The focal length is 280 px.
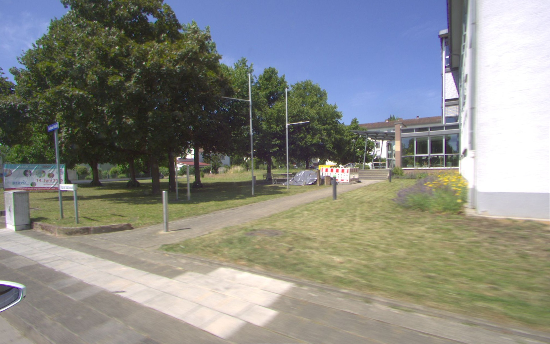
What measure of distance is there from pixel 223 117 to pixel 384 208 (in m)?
13.4

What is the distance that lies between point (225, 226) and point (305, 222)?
2.02 meters

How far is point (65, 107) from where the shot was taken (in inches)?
409

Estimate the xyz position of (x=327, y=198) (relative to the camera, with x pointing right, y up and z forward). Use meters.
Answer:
(2.15, -0.85, 11.60)

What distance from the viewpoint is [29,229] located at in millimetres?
7133

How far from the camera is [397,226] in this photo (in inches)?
229

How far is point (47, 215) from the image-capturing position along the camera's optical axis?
8.26 meters

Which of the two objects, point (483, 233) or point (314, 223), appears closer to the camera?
point (483, 233)

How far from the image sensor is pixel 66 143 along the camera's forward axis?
458 inches

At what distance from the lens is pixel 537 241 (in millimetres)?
4429

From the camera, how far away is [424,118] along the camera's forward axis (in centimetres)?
7942

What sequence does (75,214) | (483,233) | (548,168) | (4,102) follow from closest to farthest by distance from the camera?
(483,233)
(548,168)
(75,214)
(4,102)

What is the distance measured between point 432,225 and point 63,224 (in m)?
8.49

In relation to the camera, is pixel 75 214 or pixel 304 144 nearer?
pixel 75 214

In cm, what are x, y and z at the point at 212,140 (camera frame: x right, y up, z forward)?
(-421, 239, 1901)

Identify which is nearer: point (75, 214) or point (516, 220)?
point (516, 220)

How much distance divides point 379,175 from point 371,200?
51.7ft

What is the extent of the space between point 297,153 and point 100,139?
2275 cm

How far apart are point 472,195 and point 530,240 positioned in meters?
2.72

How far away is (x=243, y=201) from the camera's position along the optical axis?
11638mm

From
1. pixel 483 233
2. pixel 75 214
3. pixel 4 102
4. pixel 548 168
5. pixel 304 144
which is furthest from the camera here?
pixel 304 144

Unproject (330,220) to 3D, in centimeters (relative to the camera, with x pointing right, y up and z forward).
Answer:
(133, -100, 677)

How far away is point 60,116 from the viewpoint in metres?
11.2
